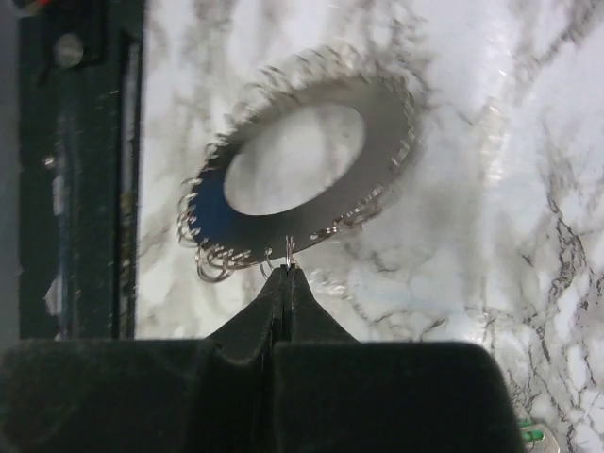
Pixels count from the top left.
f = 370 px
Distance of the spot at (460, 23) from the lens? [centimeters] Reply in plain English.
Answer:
Looking through the camera, the spot at (460, 23) is about 21.4 cm away.
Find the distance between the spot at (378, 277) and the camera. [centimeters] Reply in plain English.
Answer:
The estimated depth of the spot at (378, 277) from the camera is 23.9 cm.
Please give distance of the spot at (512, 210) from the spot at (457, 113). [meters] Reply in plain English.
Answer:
The segment joining the spot at (512, 210) and the spot at (457, 113) has a length of 0.065 m.
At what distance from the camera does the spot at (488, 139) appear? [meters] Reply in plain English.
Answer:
Looking through the camera, the spot at (488, 139) is about 0.212 m away.
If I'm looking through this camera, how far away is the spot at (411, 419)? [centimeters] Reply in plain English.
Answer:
The spot at (411, 419) is at a depth of 3.0 cm.
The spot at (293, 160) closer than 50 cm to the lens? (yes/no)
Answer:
yes
